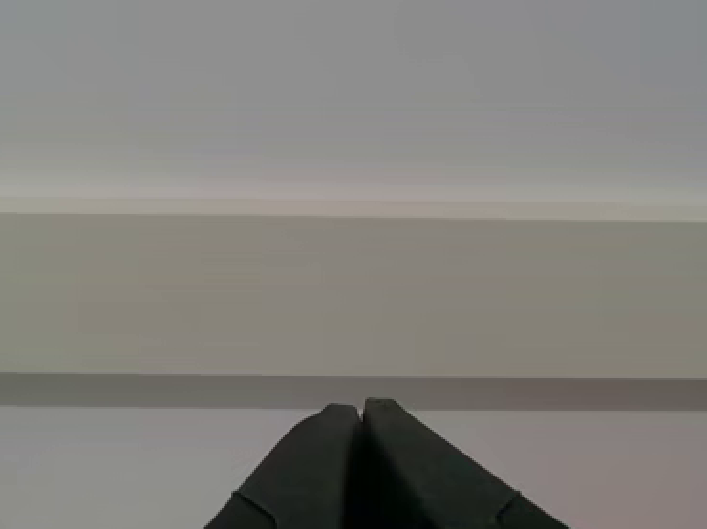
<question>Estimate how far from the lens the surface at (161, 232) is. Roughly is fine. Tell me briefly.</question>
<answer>Its depth is about 40 cm.</answer>
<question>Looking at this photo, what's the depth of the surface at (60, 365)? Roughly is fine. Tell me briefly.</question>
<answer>About 42 cm.</answer>
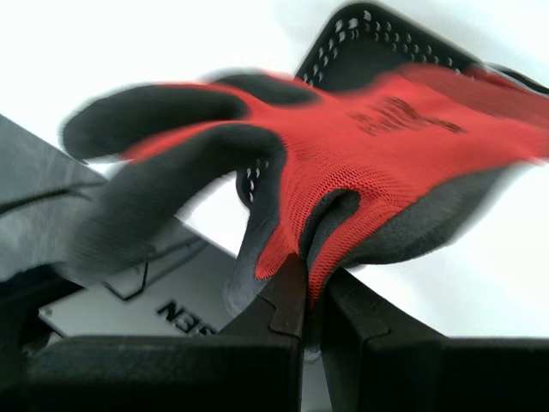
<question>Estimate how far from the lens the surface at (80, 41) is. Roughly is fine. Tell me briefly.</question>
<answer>Its depth is about 38 cm.</answer>
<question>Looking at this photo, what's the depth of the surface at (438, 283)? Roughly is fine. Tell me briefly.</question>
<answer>About 32 cm.</answer>
